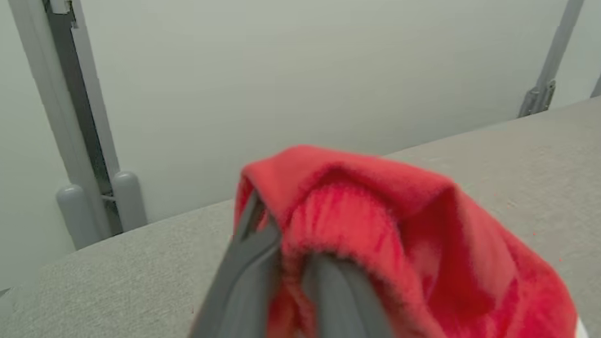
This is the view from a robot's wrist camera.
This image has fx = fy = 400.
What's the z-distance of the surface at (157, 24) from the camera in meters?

0.524 m

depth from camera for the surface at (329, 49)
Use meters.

0.684 m

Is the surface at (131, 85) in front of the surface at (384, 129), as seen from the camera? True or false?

true

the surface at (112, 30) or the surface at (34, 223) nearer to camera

the surface at (112, 30)

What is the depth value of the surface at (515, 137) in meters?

0.534 m

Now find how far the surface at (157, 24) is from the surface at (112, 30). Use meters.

0.057 m

